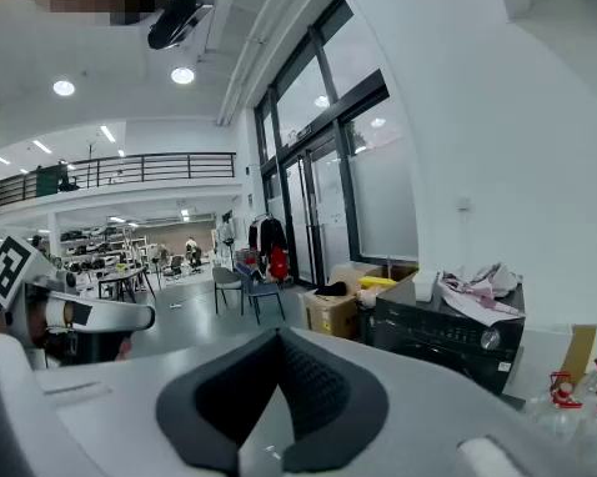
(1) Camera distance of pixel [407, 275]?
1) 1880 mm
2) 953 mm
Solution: 1)
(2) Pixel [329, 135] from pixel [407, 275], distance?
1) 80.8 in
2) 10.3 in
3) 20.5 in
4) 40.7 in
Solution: 1)
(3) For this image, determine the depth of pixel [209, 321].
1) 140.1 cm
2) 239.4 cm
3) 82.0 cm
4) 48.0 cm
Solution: 2)
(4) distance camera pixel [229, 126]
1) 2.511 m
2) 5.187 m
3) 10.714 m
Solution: 2)
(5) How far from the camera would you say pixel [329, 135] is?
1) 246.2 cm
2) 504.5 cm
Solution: 1)
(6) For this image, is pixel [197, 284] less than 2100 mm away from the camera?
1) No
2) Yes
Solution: 1)
